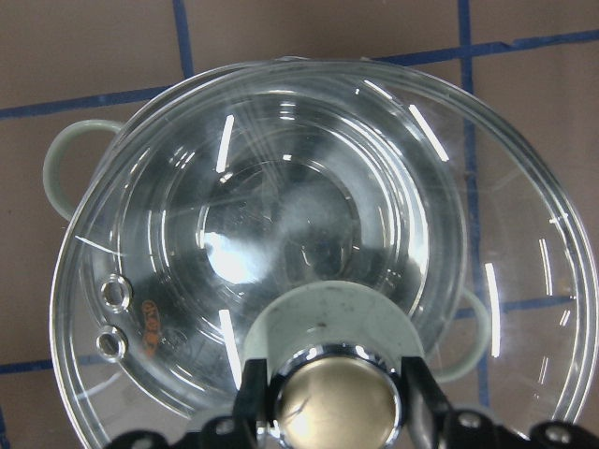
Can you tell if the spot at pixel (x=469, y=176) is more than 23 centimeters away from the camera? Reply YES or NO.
YES
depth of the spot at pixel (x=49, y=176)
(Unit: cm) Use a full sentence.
The range from the camera to the spot at pixel (x=49, y=176) is 27.1 centimeters.
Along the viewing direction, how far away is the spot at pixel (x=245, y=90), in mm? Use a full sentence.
The z-distance from the camera to the spot at pixel (x=245, y=90) is 197 millimeters.
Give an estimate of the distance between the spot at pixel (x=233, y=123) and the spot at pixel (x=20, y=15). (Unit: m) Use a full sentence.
As the crow flies, the spot at pixel (x=233, y=123) to the spot at pixel (x=20, y=15) is 0.287 meters.
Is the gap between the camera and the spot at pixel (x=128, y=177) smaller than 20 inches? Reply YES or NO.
YES
